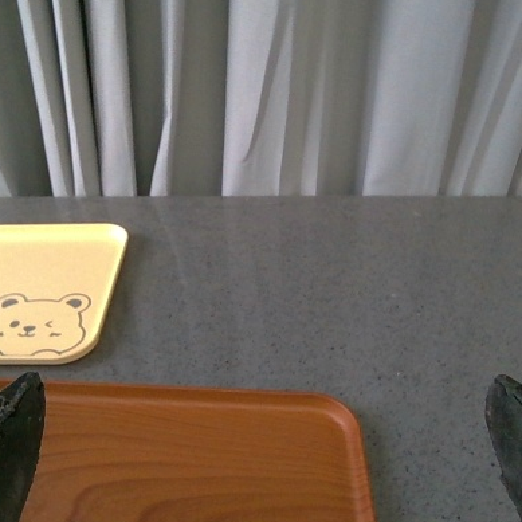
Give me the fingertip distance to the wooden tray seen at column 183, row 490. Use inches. 10.8 in
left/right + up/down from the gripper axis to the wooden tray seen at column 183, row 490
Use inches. left 1.3 in; down 9.0 in
